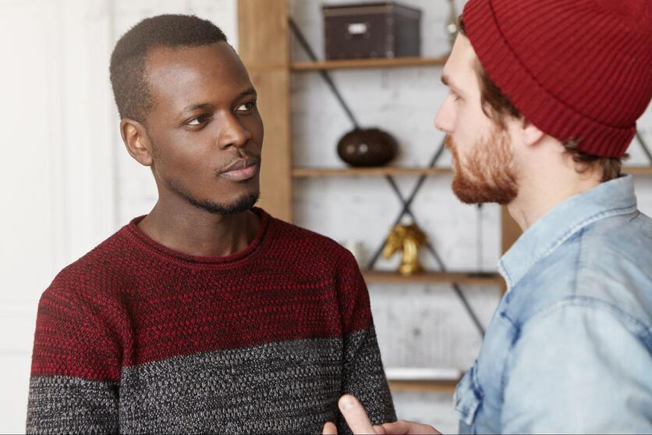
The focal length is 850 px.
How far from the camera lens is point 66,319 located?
1.47 metres

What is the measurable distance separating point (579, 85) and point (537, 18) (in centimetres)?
10

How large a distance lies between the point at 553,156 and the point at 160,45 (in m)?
0.79

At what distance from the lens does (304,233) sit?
1.77 metres

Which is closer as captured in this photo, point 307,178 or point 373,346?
point 373,346

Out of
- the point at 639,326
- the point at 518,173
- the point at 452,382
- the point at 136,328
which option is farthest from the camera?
the point at 452,382

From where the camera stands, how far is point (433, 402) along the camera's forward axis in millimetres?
4090

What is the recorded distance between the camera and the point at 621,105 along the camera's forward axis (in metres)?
1.14

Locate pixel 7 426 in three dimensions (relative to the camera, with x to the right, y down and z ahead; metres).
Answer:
(-1.48, 0.97, 3.95)

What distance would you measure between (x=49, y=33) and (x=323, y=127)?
1.37 metres

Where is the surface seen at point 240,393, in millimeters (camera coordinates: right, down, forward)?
(-155, 320, 1545)

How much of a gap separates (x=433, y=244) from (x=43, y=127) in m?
1.93

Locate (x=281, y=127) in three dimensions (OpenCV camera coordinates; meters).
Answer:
(-0.20, -0.40, 3.82)

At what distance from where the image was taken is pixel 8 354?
13.1 ft

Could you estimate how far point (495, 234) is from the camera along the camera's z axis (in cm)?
399

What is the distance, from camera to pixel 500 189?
120cm

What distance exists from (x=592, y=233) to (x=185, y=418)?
0.80 m

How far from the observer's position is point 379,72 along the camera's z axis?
403 cm

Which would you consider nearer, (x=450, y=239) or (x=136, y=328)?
(x=136, y=328)

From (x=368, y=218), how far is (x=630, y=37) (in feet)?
9.93

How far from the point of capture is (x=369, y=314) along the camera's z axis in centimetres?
176

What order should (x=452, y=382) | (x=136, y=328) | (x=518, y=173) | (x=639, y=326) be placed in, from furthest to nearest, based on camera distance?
(x=452, y=382)
(x=136, y=328)
(x=518, y=173)
(x=639, y=326)

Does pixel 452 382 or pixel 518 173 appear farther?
pixel 452 382
